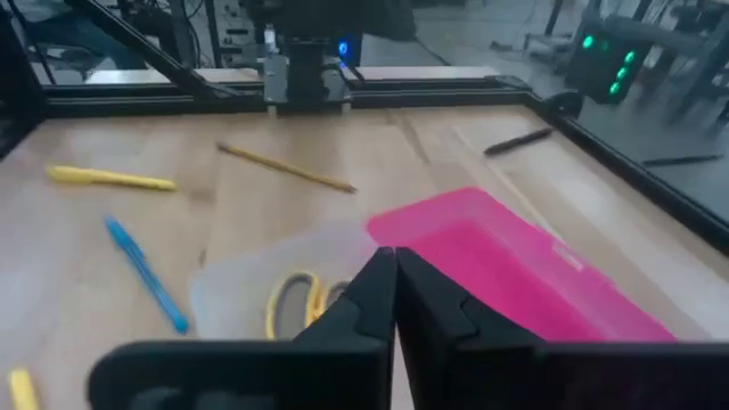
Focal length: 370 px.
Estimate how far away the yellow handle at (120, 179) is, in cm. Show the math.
Real size ~ 13.6 cm
Edge pixels: (48, 172), (175, 186)
Apparent size = sqrt((175 - 48)**2 + (186 - 172)**2) = 128 px
Distance = focal length * real size / apparent size = 370 * 13.6 / 128 = 39.3 cm
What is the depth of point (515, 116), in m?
0.584
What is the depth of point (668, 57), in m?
2.808
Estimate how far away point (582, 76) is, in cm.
325.2
